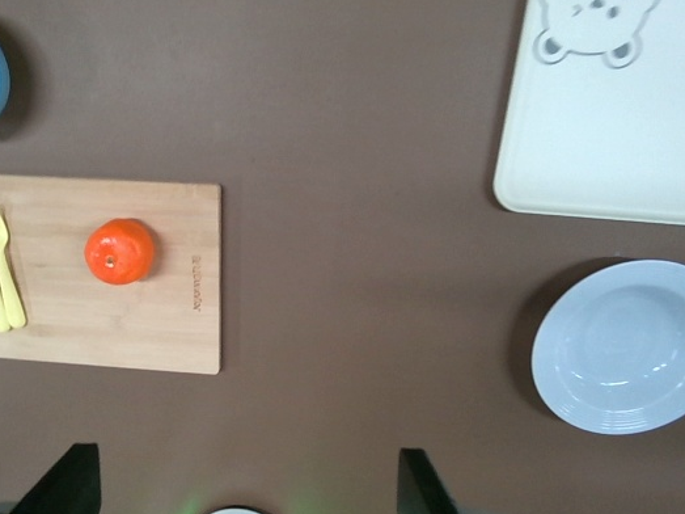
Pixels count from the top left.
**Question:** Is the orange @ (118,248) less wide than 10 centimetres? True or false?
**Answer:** true

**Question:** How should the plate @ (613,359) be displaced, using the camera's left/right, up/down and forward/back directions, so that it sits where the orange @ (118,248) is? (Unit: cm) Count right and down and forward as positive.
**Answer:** [-57.8, -13.0, -6.0]

